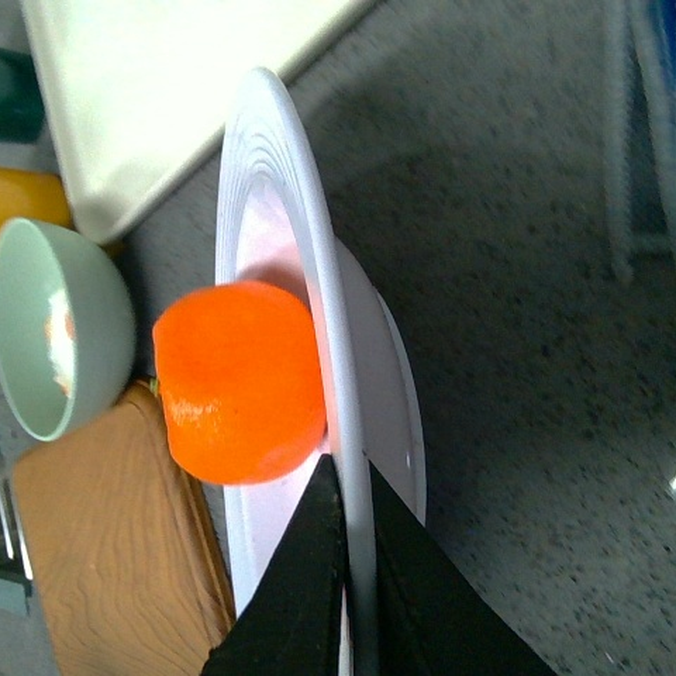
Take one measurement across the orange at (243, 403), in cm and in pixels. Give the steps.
Physical span: about 5.6 cm
Endpoints: (225, 285), (256, 481)
Apparent span = sqrt((256 - 225)^2 + (481 - 285)^2) = 198 px
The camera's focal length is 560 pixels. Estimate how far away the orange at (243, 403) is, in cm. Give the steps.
Distance = focal length * physical span / apparent span = 560 * 5.6 / 198 = 15.8 cm
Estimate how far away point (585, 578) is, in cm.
16.6
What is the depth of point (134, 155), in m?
0.320
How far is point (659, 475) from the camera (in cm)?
14.9
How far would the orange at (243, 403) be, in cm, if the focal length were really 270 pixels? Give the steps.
Distance = focal length * physical span / apparent span = 270 * 5.6 / 198 = 7.6 cm
